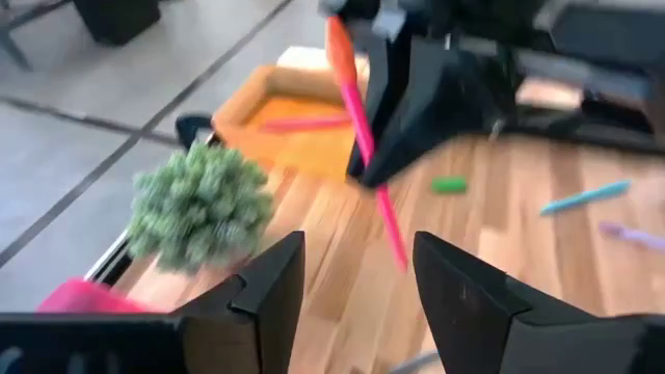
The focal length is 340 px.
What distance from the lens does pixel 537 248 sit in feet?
1.351

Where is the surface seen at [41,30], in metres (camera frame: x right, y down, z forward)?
(-2.772, -1.506, 3.151)

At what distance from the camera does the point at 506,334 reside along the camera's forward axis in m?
0.061

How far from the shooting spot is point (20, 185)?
180.3 cm

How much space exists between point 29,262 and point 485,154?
187.1cm

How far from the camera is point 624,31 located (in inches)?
4.10

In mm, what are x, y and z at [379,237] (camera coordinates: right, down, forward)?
(58, 61, 435)

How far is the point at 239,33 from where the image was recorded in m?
3.006

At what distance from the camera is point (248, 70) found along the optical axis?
254.5 cm

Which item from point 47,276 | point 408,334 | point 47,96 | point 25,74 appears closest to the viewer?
point 408,334

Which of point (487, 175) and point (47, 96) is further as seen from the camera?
point (47, 96)

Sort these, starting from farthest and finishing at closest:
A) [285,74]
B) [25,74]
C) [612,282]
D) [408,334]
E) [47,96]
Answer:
[25,74] > [47,96] > [285,74] > [612,282] > [408,334]

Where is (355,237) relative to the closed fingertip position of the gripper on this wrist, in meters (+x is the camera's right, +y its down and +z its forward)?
(0.017, 0.042, 0.328)

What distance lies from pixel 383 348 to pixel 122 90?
9.034ft

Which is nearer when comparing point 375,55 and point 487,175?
point 375,55

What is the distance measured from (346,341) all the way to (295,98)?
455 millimetres

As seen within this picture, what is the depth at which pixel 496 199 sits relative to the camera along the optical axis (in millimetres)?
465

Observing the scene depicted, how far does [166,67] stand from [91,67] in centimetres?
64.2

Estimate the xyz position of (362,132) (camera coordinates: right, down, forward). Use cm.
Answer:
(1.4, -2.9, 17.2)

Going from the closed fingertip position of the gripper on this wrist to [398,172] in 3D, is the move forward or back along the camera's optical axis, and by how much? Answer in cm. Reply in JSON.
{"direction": "forward", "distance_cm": 6.2}

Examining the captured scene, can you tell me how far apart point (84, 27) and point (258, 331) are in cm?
423.8

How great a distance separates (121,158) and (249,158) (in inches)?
68.45

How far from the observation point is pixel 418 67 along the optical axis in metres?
0.154

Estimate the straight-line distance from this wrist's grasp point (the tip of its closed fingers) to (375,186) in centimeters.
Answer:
6.9

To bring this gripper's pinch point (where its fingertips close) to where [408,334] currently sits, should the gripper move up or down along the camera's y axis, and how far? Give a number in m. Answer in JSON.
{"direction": "down", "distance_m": 0.133}

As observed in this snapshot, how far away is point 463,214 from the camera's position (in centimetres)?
45.2

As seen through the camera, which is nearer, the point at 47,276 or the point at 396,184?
the point at 396,184
